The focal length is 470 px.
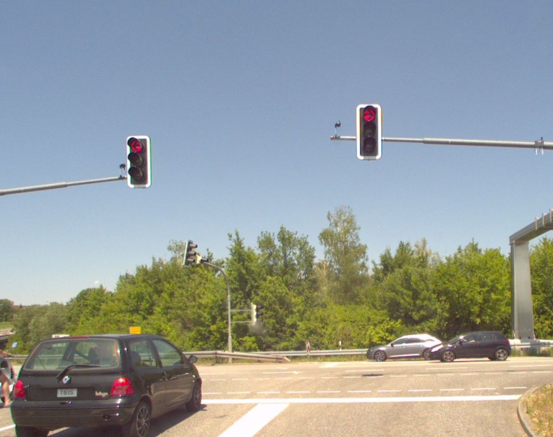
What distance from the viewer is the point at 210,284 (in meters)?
41.9

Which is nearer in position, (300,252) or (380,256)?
(380,256)

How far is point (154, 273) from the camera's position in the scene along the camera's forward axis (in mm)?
51644

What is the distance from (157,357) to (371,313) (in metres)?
29.2

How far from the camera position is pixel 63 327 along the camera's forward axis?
242 feet

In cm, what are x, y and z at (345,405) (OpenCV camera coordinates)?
(124, 331, 809)

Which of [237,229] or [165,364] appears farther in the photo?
[237,229]

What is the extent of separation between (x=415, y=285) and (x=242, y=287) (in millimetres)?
14906

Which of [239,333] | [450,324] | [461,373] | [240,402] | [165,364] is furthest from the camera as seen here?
[239,333]

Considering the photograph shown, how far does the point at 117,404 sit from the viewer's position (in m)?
5.60

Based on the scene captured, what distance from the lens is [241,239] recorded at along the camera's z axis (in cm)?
3913

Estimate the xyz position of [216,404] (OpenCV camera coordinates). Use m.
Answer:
(-1.15, 3.49, 8.78)

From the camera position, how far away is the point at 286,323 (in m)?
35.7

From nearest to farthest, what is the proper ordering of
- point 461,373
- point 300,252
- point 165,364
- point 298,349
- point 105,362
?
1. point 105,362
2. point 165,364
3. point 461,373
4. point 298,349
5. point 300,252

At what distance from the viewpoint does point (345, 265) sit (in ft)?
141

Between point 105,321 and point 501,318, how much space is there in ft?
126

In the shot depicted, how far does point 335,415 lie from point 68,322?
7614 cm

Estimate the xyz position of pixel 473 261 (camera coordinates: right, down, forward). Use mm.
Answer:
(13782, 2797, 31827)

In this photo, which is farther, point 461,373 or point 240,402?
point 461,373

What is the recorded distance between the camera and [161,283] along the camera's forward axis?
5274cm

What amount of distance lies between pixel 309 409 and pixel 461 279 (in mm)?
26261

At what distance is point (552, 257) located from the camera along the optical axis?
34.6m

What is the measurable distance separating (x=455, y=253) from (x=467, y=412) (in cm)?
2833
